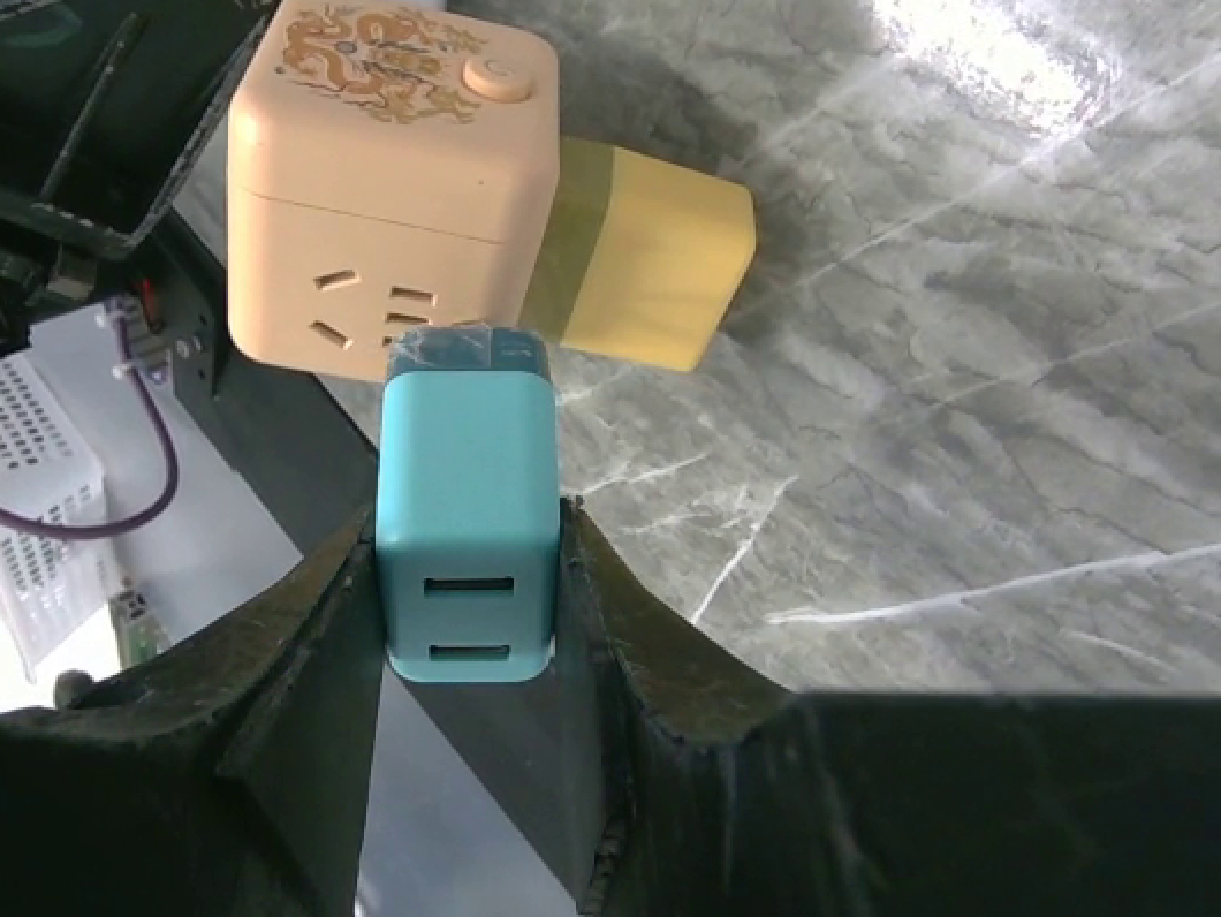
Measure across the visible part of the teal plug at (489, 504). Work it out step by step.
Real span ≈ 2.5 cm
Edges: (376, 504), (558, 504)
Span in the image = 558 − 376 = 182 px
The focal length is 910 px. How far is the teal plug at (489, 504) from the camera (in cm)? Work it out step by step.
Distance = focal length × real span / span in the image = 910 × 2.5 / 182 = 12.5 cm
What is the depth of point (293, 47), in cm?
15.7
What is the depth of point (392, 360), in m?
0.14
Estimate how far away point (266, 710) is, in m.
0.07
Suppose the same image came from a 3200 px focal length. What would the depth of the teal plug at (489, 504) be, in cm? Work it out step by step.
Distance = focal length × real span / span in the image = 3200 × 2.5 / 182 = 44.0 cm
